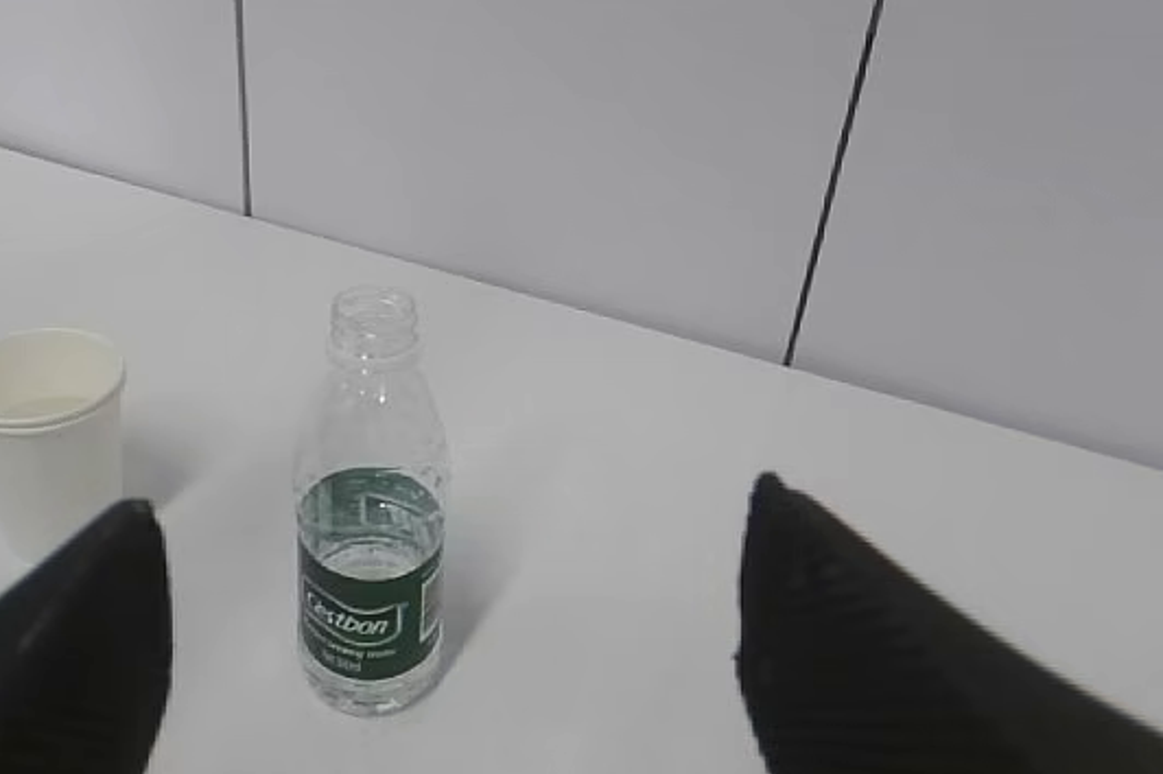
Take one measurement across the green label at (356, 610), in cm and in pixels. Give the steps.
Actual size ≈ 5.3 cm
Opposite edges: (300, 609), (436, 613)
Apparent size = sqrt((436 - 300)^2 + (613 - 609)^2) = 136 px
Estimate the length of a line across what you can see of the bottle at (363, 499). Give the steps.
Actual size ≈ 5.5 cm
Opposite edges: (295, 496), (444, 504)
Apparent size = sqrt((444 - 295)^2 + (504 - 496)^2) = 149 px
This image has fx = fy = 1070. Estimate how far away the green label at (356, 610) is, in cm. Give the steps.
Depth = focal length * actual size / apparent size = 1070 * 5.3 / 136 = 41.7 cm
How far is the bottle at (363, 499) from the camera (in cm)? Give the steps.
Depth = focal length * actual size / apparent size = 1070 * 5.5 / 149 = 39.5 cm
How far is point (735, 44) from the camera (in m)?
0.611
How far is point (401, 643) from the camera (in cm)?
41.4
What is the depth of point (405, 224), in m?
0.779
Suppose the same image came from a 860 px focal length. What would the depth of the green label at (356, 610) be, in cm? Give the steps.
Depth = focal length * actual size / apparent size = 860 * 5.3 / 136 = 33.5 cm
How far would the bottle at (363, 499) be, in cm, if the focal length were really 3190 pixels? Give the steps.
Depth = focal length * actual size / apparent size = 3190 * 5.5 / 149 = 117.8 cm
